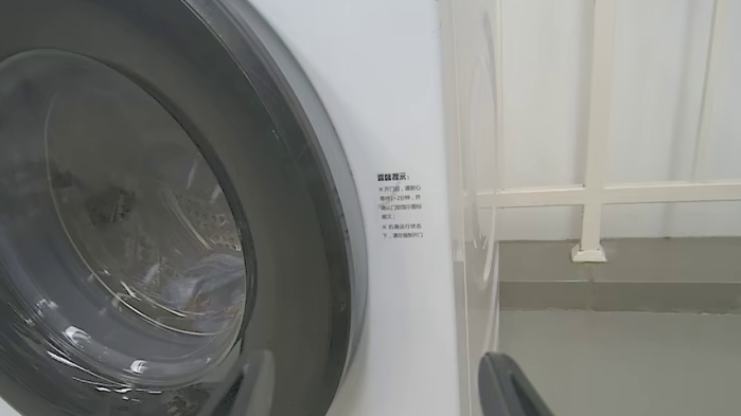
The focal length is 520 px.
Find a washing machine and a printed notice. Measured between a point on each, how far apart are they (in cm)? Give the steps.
Washing machine: at (155, 92), depth ~ 33.4 cm
Printed notice: at (400, 193), depth ~ 34.7 cm
Gap across the image ~ 17.1 cm
Depth gap = 34.7 - 33.4 = 1.3 cm
Distance = sqrt(gap across the image**2 + depth gap**2) = sqrt(17.1**2 + 1.3**2) = 17.1 cm
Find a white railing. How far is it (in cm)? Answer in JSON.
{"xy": [594, 193], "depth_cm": 109.5}
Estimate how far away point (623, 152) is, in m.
1.071
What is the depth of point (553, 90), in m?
1.045
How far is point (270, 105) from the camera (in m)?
0.293
